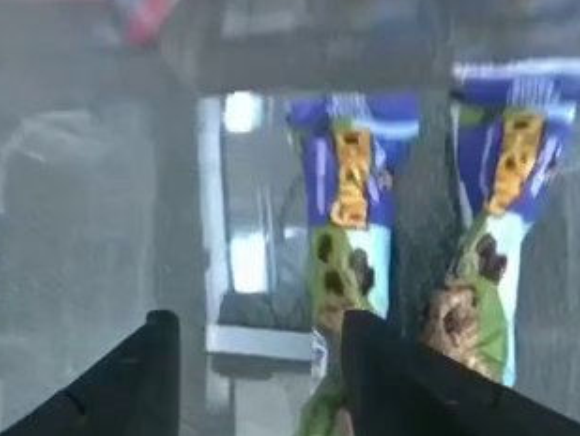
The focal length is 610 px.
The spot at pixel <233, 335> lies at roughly 21.5cm from the camera.
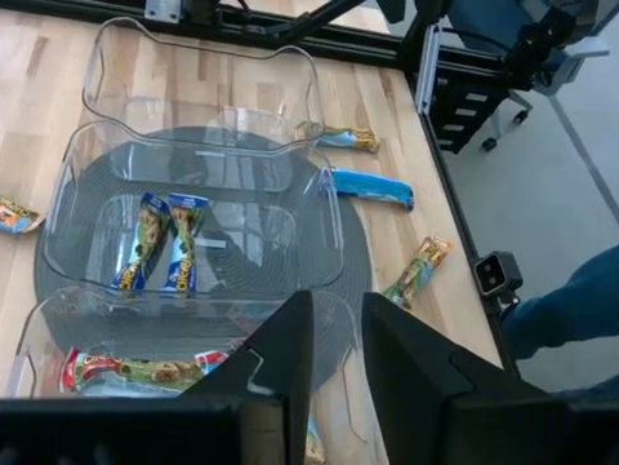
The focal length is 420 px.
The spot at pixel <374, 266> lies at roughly 52.5cm from the camera.
